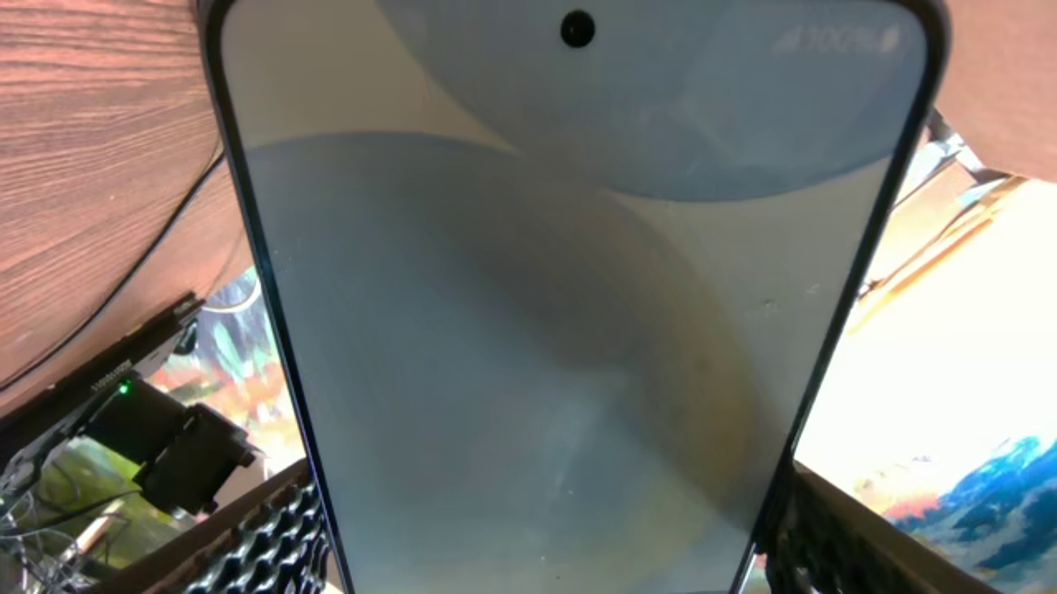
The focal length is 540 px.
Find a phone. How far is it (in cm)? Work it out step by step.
Pixel: (562, 330)
Opposite edges: (268, 297), (841, 297)
Size in the image = 841 − 268 = 573 px
True size ≈ 7.4 cm
Depth = focal length × true size ÷ size in the image = 540 × 7.4 ÷ 573 = 7.0 cm
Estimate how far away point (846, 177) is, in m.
0.061
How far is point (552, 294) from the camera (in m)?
0.070
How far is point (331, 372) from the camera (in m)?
0.076
